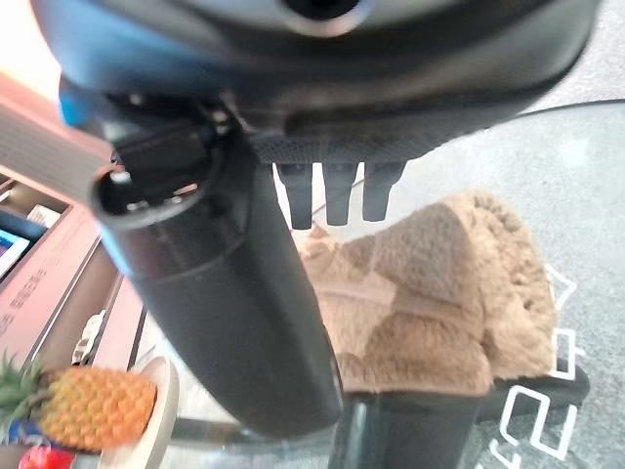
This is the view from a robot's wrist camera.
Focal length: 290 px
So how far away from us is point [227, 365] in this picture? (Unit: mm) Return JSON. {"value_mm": 70}
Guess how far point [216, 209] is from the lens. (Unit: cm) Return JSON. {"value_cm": 5.3}
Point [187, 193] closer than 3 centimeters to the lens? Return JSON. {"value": false}
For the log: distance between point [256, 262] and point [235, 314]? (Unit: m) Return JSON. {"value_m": 0.012}
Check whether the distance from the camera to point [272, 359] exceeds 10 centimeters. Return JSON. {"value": false}
